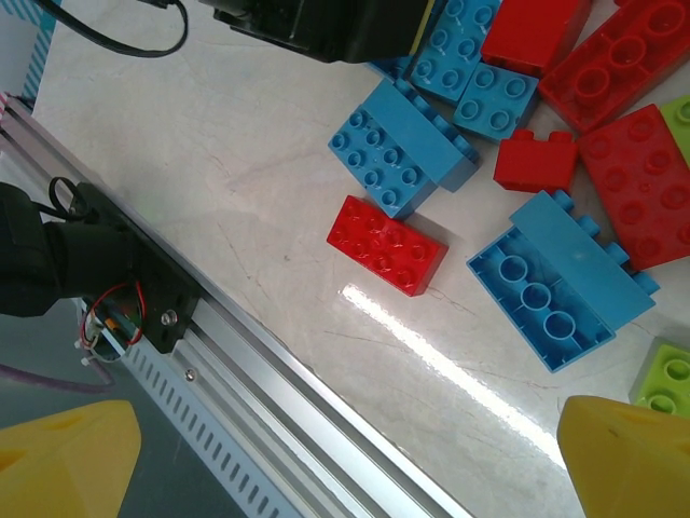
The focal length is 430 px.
### From the camera's view, is it untrue that the lime green brick at (681, 130) is not to the right of the blue brick at (499, 99)?
yes

### Which sideways error, left or right from the camera's view, does the gripper have when the lime green brick at (681, 130) is the reference?
left

### Which vertical edge of the picture, left or right, is furthest from the blue brick at (499, 99)?
left

